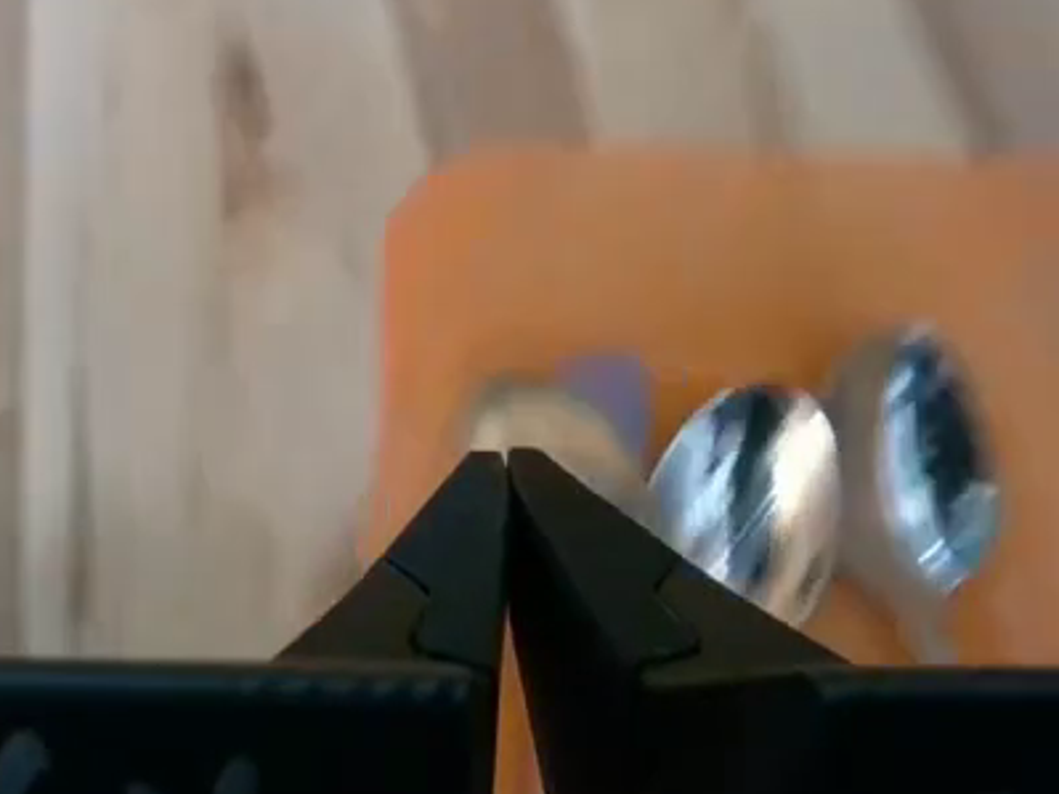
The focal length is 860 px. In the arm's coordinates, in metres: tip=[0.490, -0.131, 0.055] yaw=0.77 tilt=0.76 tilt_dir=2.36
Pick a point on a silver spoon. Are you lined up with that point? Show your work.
Silver spoon: at (749, 471)
Going straight down, the gripper lands at: (493, 568)
Gap right in the image ≈ 0.044 m
Gap up in the image ≈ 0.014 m
Image right, in the arm's axes = (cos(yaw), sin(yaw)) = (cos(0.77), sin(0.77)) = (0.718, 0.696)
Image up, in the arm's axes = (-sin(yaw), cos(yaw)) = (-0.696, 0.718)
Move = gap right * image right + gap up * image up = 0.044 * (0.718, 0.696) + 0.014 * (-0.696, 0.718) = (0.022, 0.041) m
New position = tip + move = (0.490, -0.131) + (0.022, 0.041) = (0.512, -0.090) m
Distance to move = sqrt(0.022^2 + 0.041^2) = 0.047 m
Lined up (within 0.02 m)? 0.047 >= 0.02, so no
